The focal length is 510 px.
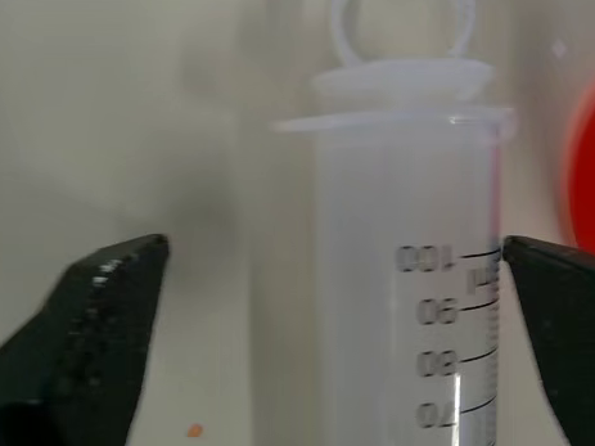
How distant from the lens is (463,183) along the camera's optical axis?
0.10 m

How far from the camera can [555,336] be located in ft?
0.28

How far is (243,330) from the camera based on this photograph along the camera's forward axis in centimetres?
11.1

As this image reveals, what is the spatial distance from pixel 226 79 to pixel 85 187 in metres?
0.04

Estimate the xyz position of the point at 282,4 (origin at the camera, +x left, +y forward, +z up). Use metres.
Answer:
(0.003, 0.110, 0.048)

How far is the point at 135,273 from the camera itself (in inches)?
3.22

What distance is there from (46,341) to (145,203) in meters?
0.04

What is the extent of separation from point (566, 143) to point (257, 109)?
0.11 m

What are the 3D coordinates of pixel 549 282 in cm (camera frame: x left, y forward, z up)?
(-4.4, 8.8, -1.0)

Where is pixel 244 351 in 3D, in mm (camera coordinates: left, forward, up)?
(11, 111, -28)

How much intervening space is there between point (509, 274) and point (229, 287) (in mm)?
66

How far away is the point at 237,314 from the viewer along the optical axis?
110 millimetres

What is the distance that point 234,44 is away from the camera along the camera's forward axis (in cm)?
10.8

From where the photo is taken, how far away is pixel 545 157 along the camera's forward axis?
155 mm

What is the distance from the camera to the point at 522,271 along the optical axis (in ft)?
0.33

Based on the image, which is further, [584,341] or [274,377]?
[274,377]

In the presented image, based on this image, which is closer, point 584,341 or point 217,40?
point 584,341

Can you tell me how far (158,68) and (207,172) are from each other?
2.3cm

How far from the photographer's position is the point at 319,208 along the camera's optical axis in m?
0.10

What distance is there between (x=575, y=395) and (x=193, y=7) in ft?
0.33

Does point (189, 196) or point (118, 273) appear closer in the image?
point (118, 273)
